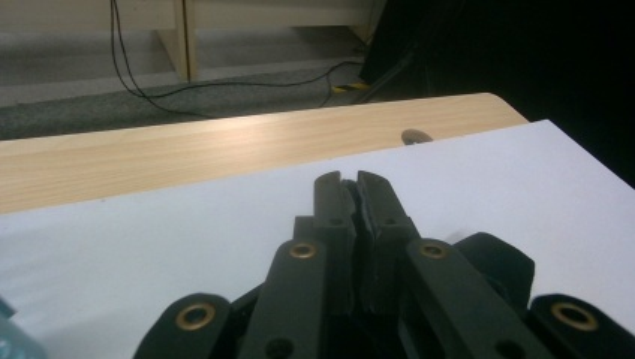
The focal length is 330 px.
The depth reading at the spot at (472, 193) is 353 millimetres.
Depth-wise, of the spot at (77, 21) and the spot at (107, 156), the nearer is the spot at (107, 156).
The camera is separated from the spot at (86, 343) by 188 millimetres.
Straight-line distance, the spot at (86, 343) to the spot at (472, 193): 354 millimetres.
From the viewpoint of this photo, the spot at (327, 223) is 82 millimetres away.
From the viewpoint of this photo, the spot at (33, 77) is 1227 millimetres away.
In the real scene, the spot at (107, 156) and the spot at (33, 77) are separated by 1333 millimetres, point to point.
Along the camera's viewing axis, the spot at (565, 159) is 444 millimetres out.
